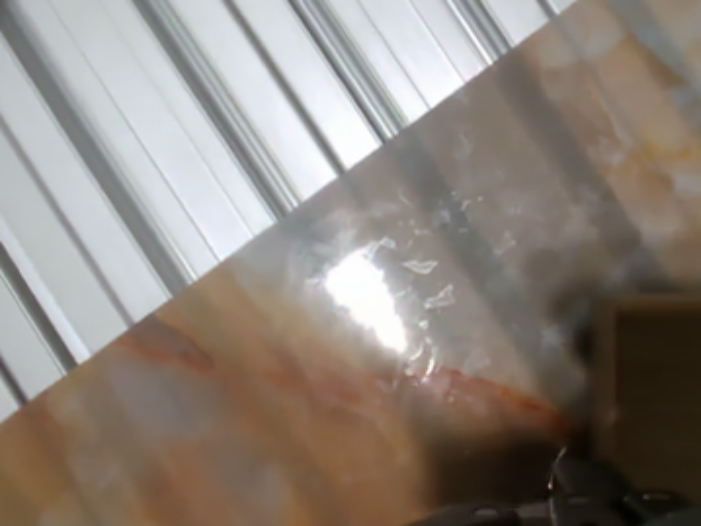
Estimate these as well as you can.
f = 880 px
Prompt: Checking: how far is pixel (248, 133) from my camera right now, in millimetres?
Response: Roughly 315 mm.

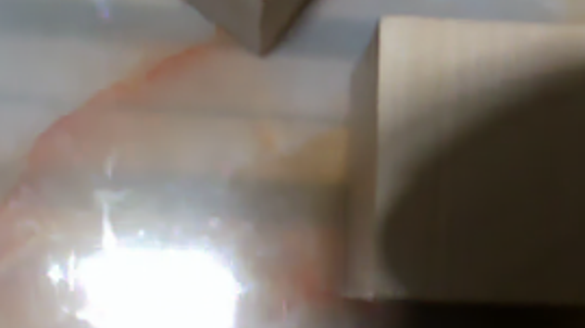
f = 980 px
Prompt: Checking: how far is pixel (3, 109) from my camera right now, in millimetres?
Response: Roughly 267 mm.

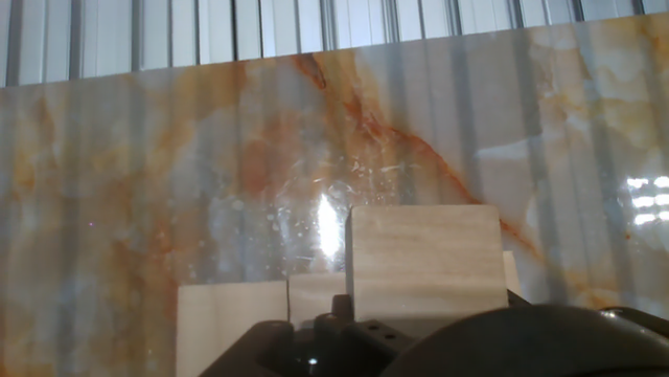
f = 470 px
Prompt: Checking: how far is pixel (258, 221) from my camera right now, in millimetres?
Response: Roughly 317 mm.

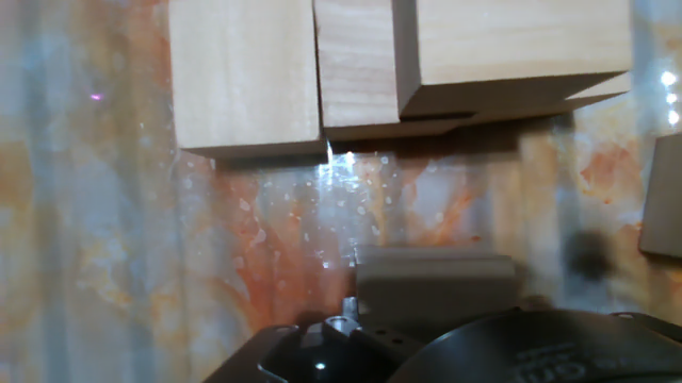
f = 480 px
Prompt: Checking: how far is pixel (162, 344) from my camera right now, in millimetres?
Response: Roughly 253 mm.

